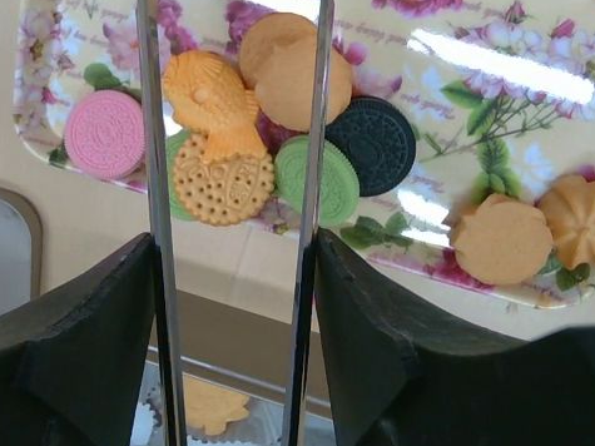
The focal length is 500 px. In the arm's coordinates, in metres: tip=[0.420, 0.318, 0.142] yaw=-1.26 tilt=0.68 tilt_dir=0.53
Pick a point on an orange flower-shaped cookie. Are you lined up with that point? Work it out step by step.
Orange flower-shaped cookie: pixel (594, 217)
Where the gripper would land if lowered vertically: (273, 180)
Error right in the image: about 0.138 m
Error up in the image: about -0.012 m
Image right, in the arm's axes = (cos(yaw), sin(yaw)) = (cos(-1.26), sin(-1.26)) = (0.306, -0.952)
Image up, in the arm's axes = (-sin(yaw), cos(yaw)) = (0.952, 0.306)
Move = error right * image right + error up * image up = 0.138 * (0.306, -0.952) + (-0.012) * (0.952, 0.306) = (0.031, -0.135) m
Goal = tip + move = (0.420, 0.318) + (0.031, -0.135) = (0.451, 0.183) m
Length of the move = sqrt(0.031^2 + (-0.135)^2) = 0.139 m
Lined up (within 0.02 m)? 0.139 >= 0.02, so no
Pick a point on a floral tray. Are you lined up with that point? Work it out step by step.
Floral tray: pixel (471, 23)
Where the gripper would land if lowered vertically: (273, 180)
Error right in the image: about 0.085 m
Error up in the image: about 0.069 m
Image right, in the arm's axes = (cos(yaw), sin(yaw)) = (cos(-1.26), sin(-1.26)) = (0.306, -0.952)
Image up, in the arm's axes = (-sin(yaw), cos(yaw)) = (0.952, 0.306)
Move = error right * image right + error up * image up = 0.085 * (0.306, -0.952) + 0.069 * (0.952, 0.306) = (0.092, -0.060) m
Goal = tip + move = (0.420, 0.318) + (0.092, -0.060) = (0.512, 0.258) m
Length of the move = sqrt(0.092^2 + (-0.060)^2) = 0.110 m
Lined up (within 0.02 m)? 0.110 >= 0.02, so no
